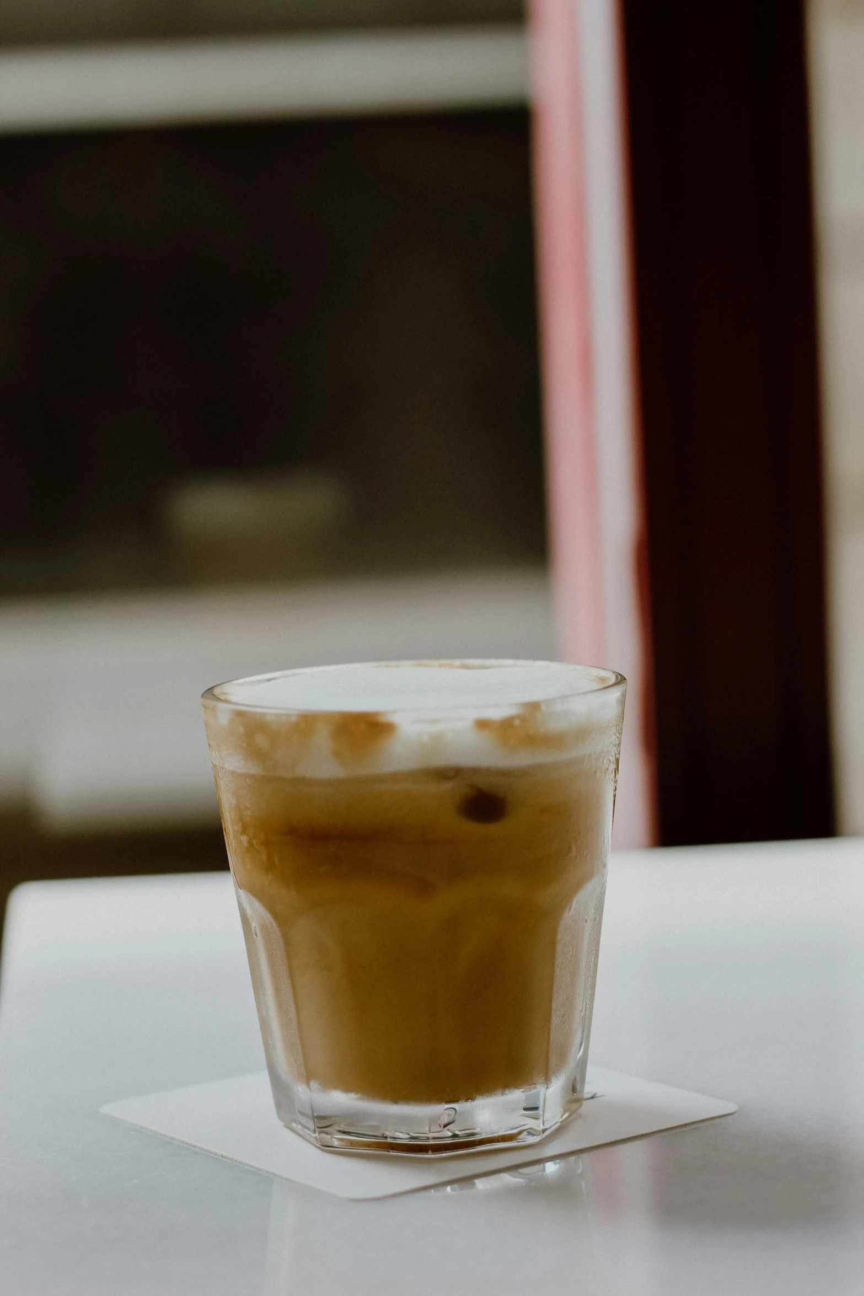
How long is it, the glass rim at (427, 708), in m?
Approx. 0.086 m.
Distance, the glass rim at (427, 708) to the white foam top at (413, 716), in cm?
Approx. 0.5 cm.
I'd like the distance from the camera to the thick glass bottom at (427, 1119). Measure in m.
Approx. 0.457 m.
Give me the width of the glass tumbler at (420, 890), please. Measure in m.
Approx. 0.096 m.
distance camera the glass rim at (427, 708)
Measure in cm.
Approx. 45.7 cm.
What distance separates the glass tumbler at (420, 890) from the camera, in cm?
Approx. 45.5 cm.
